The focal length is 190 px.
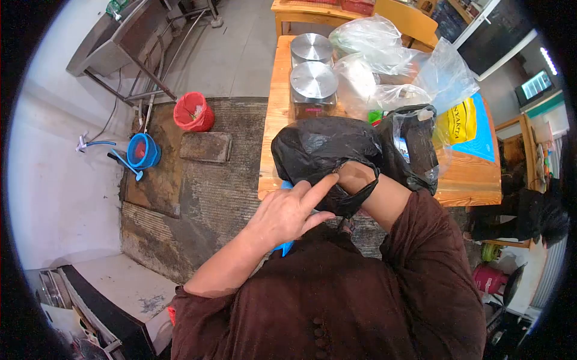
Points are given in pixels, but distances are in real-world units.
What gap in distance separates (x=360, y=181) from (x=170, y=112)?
1.588 meters

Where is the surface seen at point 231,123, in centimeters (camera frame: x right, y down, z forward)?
(-42.8, -37.4, 122.7)

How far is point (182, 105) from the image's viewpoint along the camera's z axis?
3.357ft

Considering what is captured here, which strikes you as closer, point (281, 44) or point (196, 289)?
point (196, 289)

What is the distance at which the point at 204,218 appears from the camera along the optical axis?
3.764 feet

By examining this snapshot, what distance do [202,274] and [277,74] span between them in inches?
22.53

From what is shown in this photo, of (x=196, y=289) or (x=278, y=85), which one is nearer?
(x=196, y=289)

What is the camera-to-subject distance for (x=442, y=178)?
0.485 m

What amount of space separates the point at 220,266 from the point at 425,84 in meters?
0.635

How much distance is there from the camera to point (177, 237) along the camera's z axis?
1122mm

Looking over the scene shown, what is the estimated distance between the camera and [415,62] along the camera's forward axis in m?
0.363

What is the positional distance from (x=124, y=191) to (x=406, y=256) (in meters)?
1.921

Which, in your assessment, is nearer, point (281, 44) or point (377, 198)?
point (377, 198)

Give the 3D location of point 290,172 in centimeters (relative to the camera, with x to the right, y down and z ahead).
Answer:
(-0.2, -0.8, 34.2)

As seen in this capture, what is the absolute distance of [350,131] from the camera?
1.026 feet

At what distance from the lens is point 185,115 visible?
1.066 metres

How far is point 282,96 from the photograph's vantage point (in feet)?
1.707

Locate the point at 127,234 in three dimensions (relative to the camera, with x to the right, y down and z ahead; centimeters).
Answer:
(-141.0, 49.8, 105.8)

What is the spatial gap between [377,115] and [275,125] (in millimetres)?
291

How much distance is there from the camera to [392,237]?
0.243 meters

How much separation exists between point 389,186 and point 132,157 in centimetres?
157.1
